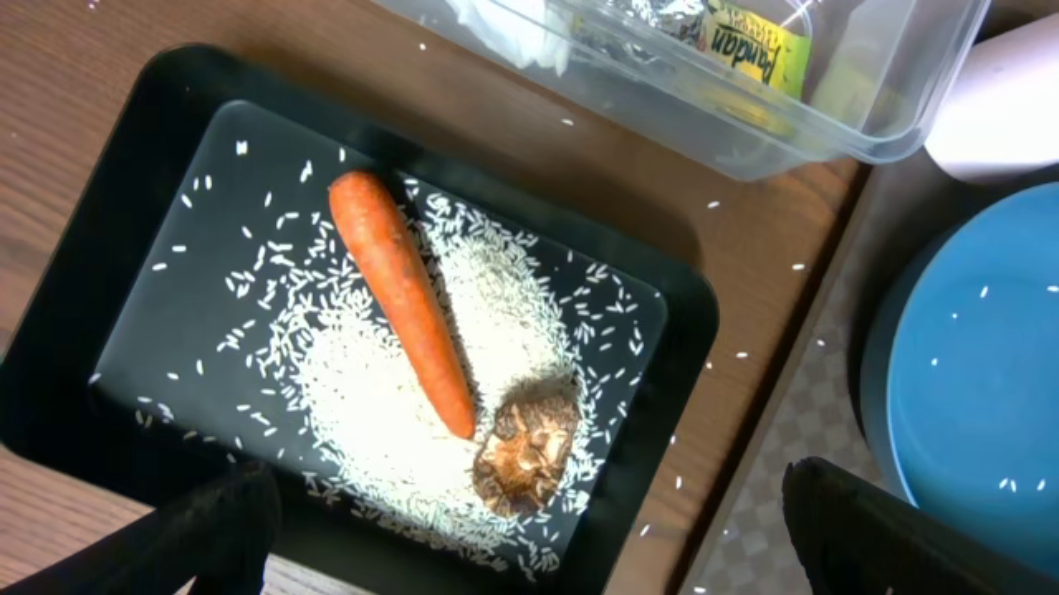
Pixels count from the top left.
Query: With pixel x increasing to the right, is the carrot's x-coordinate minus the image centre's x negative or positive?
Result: negative
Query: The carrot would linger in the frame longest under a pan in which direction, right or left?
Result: left
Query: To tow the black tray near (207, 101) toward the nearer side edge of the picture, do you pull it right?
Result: no
